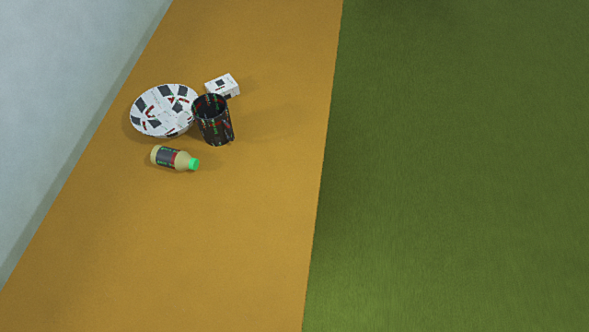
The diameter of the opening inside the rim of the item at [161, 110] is 185mm.
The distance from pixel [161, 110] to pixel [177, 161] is 232mm.
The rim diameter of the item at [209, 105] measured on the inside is 85mm.
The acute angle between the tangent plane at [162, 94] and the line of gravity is 31°.
